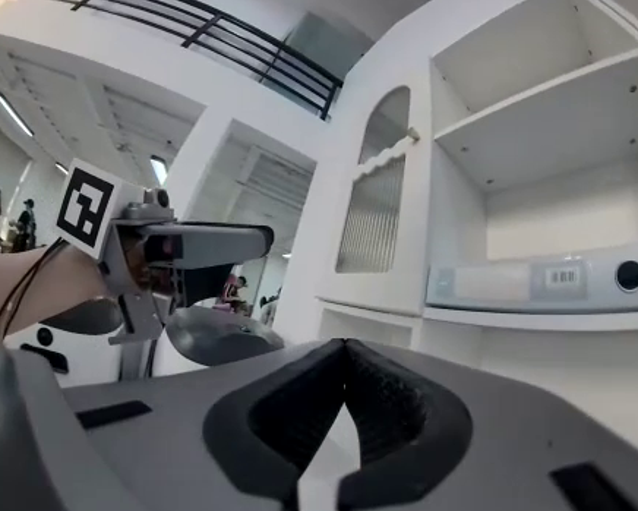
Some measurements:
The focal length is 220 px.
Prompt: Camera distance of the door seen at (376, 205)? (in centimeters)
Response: 44.1

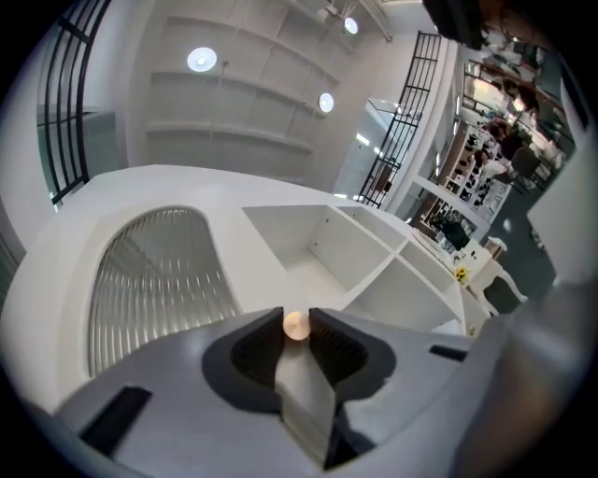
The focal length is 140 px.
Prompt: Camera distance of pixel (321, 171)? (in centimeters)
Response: 554.1

